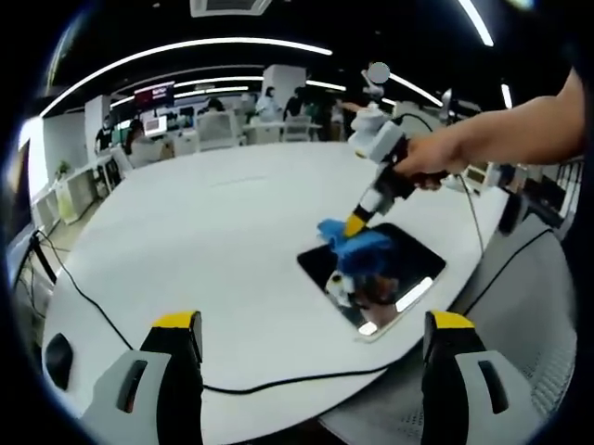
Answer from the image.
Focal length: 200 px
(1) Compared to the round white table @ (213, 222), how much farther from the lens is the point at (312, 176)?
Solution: The point at (312, 176) is farther by 26.5 centimetres.
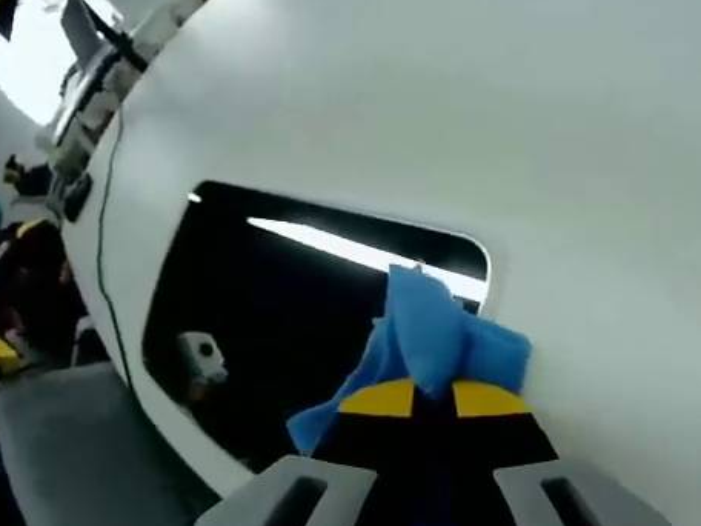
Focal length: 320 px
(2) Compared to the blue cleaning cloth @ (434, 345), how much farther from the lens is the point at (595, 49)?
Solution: The point at (595, 49) is farther by 3.0 centimetres.
